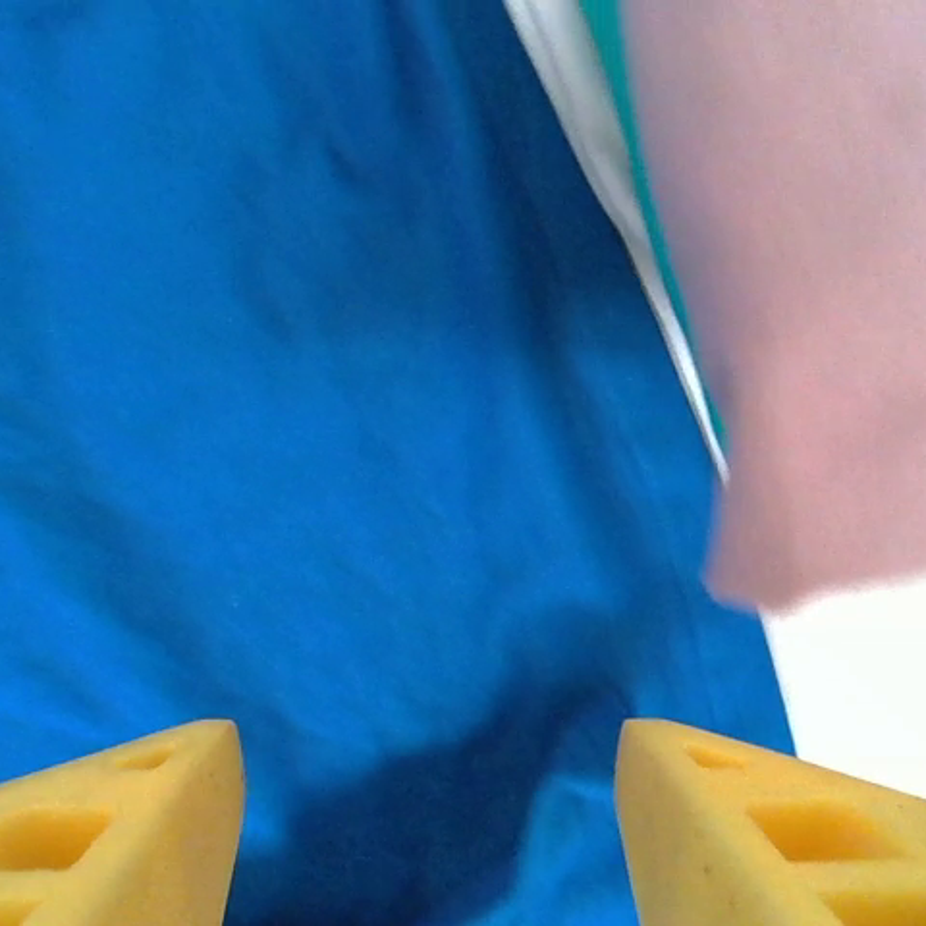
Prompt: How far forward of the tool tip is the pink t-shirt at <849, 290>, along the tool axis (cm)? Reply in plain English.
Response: About 4.1 cm along the axis.

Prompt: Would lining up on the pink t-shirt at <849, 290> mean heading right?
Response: yes

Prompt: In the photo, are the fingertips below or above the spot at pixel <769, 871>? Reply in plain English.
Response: In the photo, the fingertips are above the spot at pixel <769, 871>.

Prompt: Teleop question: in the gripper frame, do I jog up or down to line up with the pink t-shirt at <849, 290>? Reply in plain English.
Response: You'd move up.

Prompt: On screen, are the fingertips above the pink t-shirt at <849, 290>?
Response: No.

